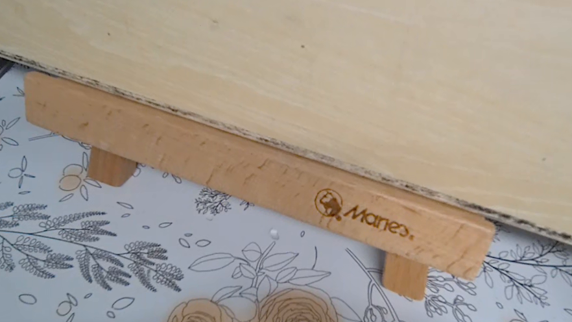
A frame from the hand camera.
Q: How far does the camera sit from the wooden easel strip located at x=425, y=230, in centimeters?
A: 15.3 centimeters
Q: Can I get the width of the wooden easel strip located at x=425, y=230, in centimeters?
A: 2.1 centimeters
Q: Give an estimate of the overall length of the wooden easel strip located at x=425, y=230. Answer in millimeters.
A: 189 millimeters
